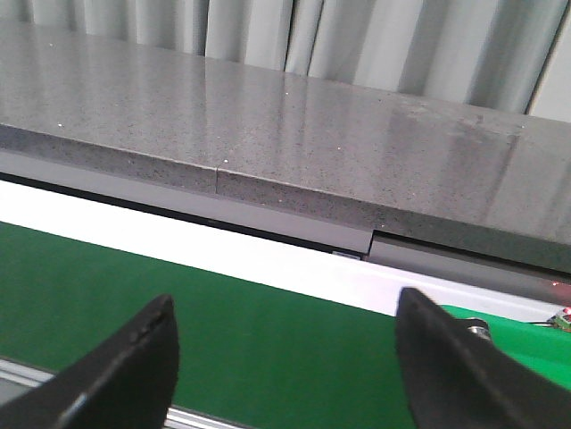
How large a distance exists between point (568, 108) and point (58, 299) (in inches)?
43.95

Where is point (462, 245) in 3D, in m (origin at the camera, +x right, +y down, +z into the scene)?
(0.228, 0.052, 0.559)

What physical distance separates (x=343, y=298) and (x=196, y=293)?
0.204 m

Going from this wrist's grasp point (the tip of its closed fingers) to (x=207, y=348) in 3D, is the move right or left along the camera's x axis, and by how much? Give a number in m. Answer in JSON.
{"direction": "left", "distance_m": 0.064}

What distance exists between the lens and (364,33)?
3.492 ft

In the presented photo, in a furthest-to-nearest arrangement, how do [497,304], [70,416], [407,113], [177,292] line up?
[407,113], [497,304], [177,292], [70,416]

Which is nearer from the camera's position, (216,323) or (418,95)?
(216,323)

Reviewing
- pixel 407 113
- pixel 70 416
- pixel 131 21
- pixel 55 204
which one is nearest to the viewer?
pixel 70 416

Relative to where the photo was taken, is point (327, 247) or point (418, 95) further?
point (418, 95)

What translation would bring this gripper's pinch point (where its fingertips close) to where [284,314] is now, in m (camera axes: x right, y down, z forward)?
(-0.002, 0.068, 0.283)

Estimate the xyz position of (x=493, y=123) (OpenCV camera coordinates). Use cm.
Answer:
(45.2, -17.2, 94.9)

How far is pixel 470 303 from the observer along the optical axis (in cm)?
56.0

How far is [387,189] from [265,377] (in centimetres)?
33.3

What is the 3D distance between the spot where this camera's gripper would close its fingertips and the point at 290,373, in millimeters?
251

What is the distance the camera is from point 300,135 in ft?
2.392

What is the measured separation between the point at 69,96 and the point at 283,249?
447 millimetres

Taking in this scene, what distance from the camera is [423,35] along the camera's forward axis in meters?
1.011

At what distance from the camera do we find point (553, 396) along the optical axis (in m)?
0.067

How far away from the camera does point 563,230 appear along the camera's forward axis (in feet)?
1.837

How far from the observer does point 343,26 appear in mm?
1042

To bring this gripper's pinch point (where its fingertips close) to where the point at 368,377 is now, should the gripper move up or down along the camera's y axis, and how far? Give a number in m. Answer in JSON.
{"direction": "down", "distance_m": 0.106}

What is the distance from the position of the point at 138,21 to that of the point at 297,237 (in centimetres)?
85.1

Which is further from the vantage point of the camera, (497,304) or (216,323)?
(497,304)

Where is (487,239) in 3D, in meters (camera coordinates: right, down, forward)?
(0.254, 0.043, 0.548)

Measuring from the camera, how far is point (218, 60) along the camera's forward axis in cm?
110.3

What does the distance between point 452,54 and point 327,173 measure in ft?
2.009

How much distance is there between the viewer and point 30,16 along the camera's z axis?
48.04 inches
